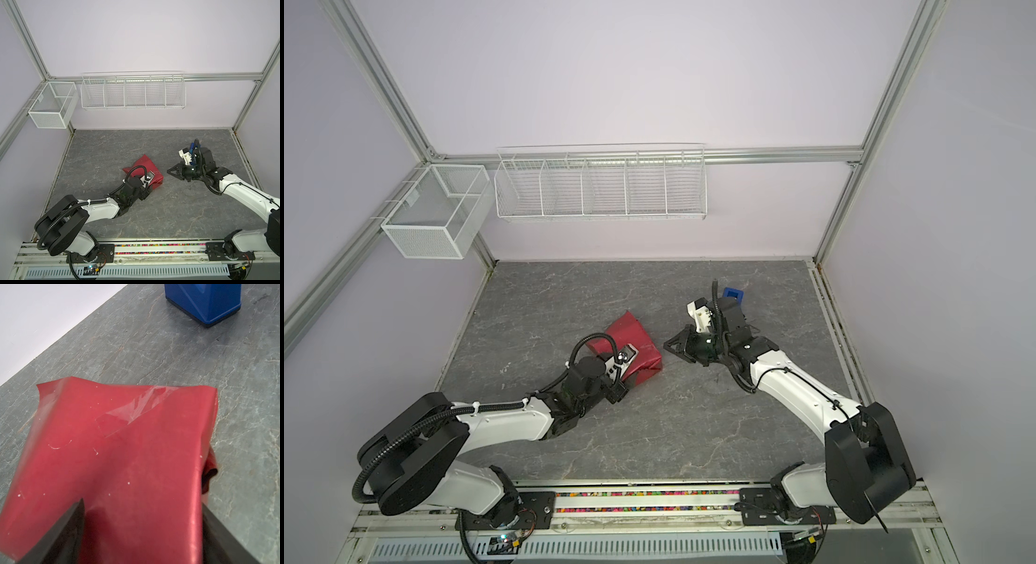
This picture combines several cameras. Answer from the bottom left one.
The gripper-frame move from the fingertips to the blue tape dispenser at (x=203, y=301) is 10.9 cm right, 13.4 cm up and 22.9 cm forward.
